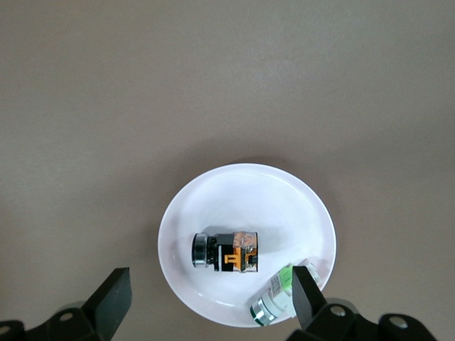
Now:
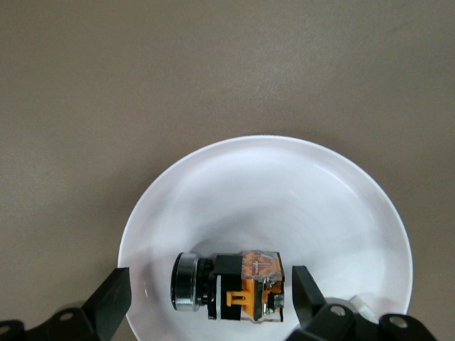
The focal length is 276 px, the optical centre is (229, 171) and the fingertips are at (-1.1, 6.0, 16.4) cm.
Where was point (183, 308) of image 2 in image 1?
[199, 266]
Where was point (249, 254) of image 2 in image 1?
[238, 234]
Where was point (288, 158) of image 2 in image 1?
[261, 175]
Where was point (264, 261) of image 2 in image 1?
[247, 237]
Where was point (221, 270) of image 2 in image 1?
[221, 243]
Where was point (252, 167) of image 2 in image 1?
[239, 180]
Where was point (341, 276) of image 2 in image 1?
[296, 246]
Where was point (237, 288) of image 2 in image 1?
[230, 252]
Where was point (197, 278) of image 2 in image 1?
[207, 248]
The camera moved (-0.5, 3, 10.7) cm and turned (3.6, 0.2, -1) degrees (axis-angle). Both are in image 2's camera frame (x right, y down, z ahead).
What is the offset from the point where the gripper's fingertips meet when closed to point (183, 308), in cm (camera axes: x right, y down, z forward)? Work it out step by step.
Match in image 1: (199, 266)
Lens distortion: small
Corrected for the turn = (199, 266) rotated by (-3.6, -0.2, 1) degrees = (195, 285)
Parallax in y = 285 - 308 = -23 px
Pixels from centre = 285 - 171 = 114 px
Depth = (focal length * move down - pixels from centre * move ahead) / parallax = (276 * 3 - 114 * 10.7) / (-23) = (828 - 1219.8) / (-23) = -391.8 / (-23) = 17.0 cm
Right of the camera = (x - centre x) * depth / focal length = (183 - 229) * 17.0 / 276 = -2.8 cm
Down from the camera = (y - centre y) * depth / focal length = (308 - 171) * 17.0 / 276 = 8.4 cm
Offset = (right, down, depth) - fingertips = (-2.8, 8.4, 17.0) - (-1.1, 6.0, 16.4) = (-1.7, 2.4, 0.6) cm
Between the fingers? no
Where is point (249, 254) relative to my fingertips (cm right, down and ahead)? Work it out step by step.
Match in image 1: (238, 234)
Lens distortion: small, but the point shifts too little to triangulate reliably
Depth ≈ 17.8 cm
Right of the camera = (x - centre x) * depth / focal length = (249 - 229) * 17.8 / 276 = 1.3 cm
Down from the camera = (y - centre y) * depth / focal length = (254 - 171) * 17.8 / 276 = 5.4 cm
Offset = (right, down, depth) - fingertips = (1.3, 5.4, 17.8) - (-1.1, 6.0, 16.4) = (2.4, -0.6, 1.4) cm
Between the fingers? maybe
